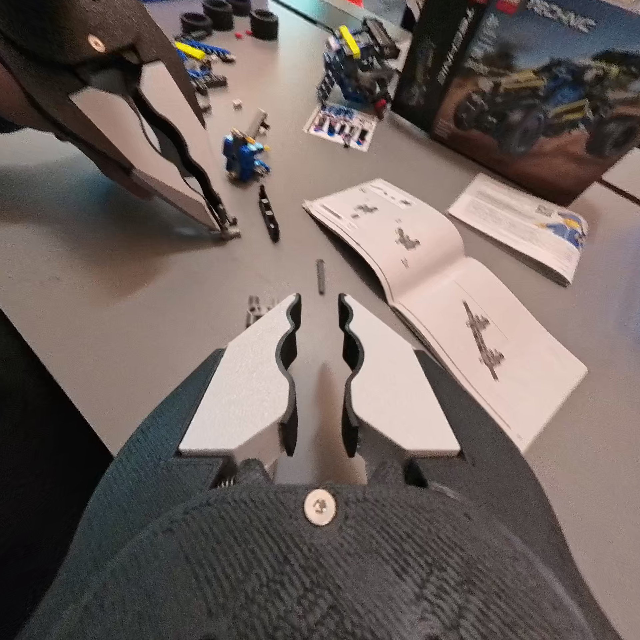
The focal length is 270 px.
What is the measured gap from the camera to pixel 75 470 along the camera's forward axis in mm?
145

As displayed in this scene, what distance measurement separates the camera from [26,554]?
12.0 centimetres

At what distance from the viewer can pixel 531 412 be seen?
0.636ft

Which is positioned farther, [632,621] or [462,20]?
[462,20]

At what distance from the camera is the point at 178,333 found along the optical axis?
0.18 metres

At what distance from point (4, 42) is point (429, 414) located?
251 millimetres

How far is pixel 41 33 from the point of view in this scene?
0.14 m

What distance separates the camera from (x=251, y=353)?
9.1 cm

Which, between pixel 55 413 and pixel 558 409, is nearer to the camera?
pixel 55 413

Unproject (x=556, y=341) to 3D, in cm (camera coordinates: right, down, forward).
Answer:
(20.0, 1.8, 22.7)

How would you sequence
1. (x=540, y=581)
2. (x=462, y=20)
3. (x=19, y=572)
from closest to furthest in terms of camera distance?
(x=540, y=581) → (x=19, y=572) → (x=462, y=20)

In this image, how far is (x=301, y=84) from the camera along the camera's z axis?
0.37 metres

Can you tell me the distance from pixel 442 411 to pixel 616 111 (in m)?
0.37

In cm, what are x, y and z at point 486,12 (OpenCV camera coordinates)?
(16.0, -29.4, 25.7)

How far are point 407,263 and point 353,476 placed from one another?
0.543ft

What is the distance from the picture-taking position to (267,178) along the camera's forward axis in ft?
0.89

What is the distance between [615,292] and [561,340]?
4.20 inches

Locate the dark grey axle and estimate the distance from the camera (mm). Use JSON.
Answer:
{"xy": [320, 276], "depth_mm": 220}
